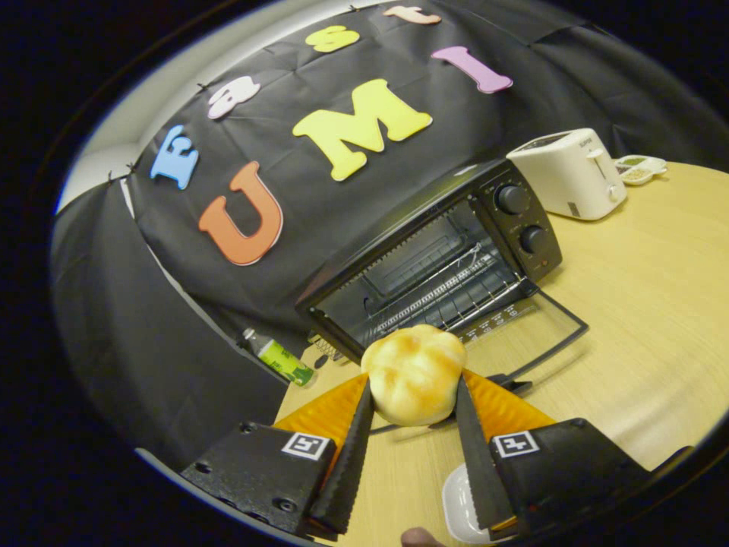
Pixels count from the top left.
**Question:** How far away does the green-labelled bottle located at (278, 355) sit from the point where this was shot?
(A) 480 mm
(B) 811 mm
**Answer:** A

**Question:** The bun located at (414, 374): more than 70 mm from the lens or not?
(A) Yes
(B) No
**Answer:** A

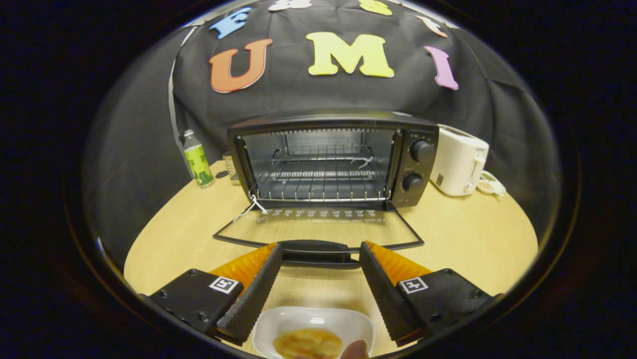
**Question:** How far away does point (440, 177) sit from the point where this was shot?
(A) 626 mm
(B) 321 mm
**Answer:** B

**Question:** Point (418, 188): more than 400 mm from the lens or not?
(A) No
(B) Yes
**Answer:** A

